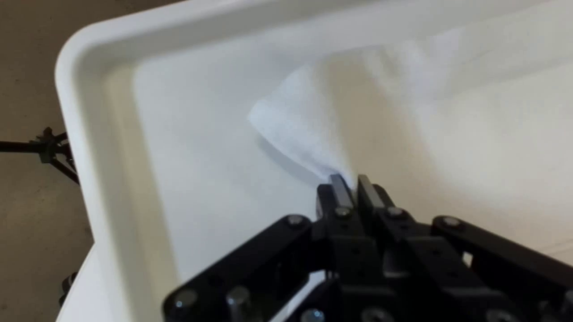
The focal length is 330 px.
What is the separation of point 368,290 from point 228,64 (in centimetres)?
17.2

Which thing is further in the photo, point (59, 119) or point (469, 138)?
point (59, 119)

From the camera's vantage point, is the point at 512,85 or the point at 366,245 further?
the point at 512,85

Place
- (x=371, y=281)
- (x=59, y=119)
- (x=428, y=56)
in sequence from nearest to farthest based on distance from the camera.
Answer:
(x=371, y=281)
(x=428, y=56)
(x=59, y=119)

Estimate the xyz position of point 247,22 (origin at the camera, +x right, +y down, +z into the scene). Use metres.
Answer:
(-0.024, -0.085, 0.200)

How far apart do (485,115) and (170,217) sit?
0.692 feet

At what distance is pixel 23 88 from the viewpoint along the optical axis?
97.5cm

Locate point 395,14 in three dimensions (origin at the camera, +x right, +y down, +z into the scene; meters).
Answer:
(0.069, -0.094, 0.210)

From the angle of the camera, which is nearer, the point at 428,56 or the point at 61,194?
the point at 428,56

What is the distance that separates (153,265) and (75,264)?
3.168 feet

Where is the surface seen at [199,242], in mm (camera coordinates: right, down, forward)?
(-57, 53, 215)

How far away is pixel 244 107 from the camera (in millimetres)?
213

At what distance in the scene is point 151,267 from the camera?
215 millimetres

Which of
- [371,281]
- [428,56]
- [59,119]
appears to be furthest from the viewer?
[59,119]

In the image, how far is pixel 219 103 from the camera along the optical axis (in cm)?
21.3

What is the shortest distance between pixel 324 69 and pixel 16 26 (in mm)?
1183

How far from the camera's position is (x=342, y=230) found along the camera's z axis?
117 mm

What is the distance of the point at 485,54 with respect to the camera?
0.200 meters

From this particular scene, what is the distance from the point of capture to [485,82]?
20.5cm

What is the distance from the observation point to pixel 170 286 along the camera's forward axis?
216 millimetres

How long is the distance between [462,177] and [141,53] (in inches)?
8.45

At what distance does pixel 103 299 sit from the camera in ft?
0.686

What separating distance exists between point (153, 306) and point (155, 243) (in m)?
0.041
